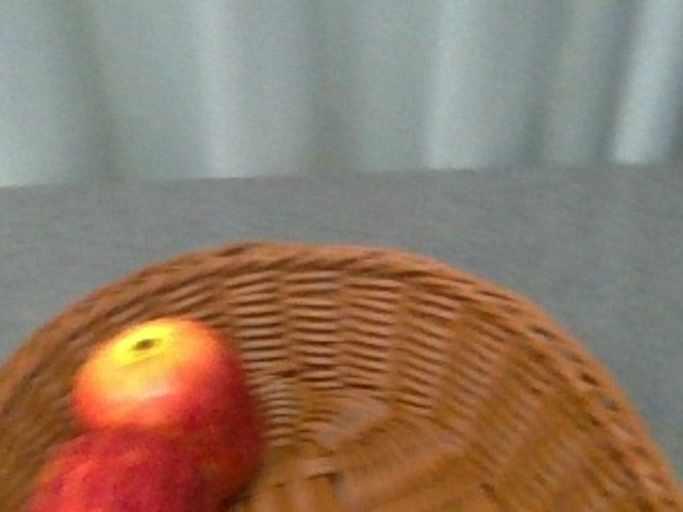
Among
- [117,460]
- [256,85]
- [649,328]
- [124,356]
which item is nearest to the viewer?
[117,460]

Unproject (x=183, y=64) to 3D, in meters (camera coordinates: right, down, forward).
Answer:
(-0.101, -0.120, 0.584)

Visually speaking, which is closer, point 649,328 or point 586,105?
point 649,328

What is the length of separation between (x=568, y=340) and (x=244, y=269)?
114mm

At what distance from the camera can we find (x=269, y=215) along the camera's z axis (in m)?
0.50

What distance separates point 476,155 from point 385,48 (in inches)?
3.52

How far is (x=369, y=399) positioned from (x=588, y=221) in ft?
0.64

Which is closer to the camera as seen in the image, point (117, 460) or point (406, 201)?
point (117, 460)

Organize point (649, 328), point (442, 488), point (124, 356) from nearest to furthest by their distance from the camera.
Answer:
point (124, 356), point (442, 488), point (649, 328)

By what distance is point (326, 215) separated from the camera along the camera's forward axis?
0.50 meters

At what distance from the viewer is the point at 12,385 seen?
268 millimetres

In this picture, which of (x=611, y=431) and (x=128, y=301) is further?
(x=128, y=301)

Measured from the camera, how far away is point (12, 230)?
0.48m

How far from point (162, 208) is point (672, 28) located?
329mm

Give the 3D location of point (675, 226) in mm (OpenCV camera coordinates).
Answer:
(169, -14, 484)

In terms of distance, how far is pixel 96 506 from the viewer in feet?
0.78

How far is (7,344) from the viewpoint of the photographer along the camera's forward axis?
0.40 m

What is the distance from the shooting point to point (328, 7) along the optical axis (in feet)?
1.92

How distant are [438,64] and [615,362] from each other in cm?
26.8

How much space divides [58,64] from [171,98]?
0.249 ft

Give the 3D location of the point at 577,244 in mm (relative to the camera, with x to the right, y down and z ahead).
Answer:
(118, -5, 476)

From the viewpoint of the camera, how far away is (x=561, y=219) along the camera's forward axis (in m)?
0.49

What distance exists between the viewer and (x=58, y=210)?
0.49 meters
